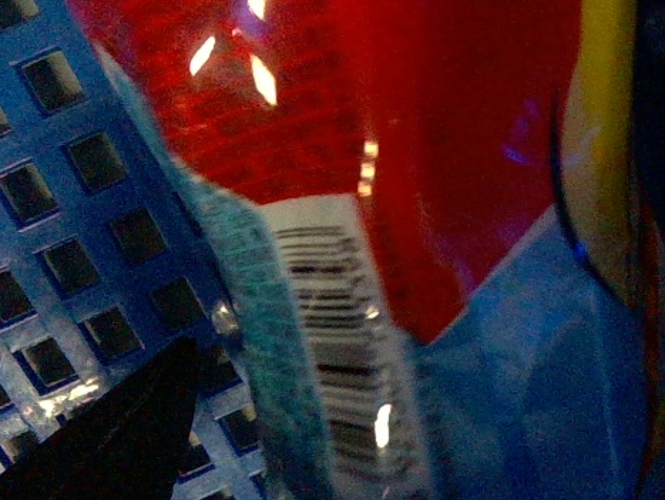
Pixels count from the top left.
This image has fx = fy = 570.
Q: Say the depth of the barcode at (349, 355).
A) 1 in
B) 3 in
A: B)
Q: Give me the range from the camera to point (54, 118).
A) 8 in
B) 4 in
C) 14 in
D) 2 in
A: B)
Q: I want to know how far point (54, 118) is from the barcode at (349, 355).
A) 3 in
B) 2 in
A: A)
